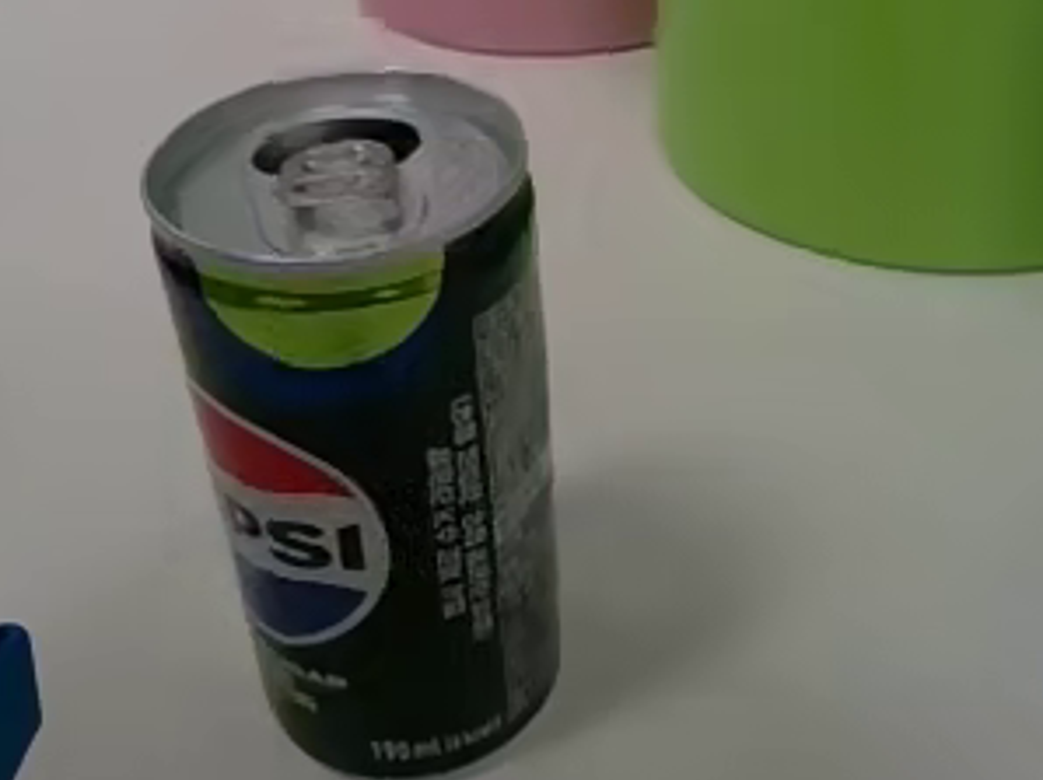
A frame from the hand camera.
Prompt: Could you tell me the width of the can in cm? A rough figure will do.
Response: 5

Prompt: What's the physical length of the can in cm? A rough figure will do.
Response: 11

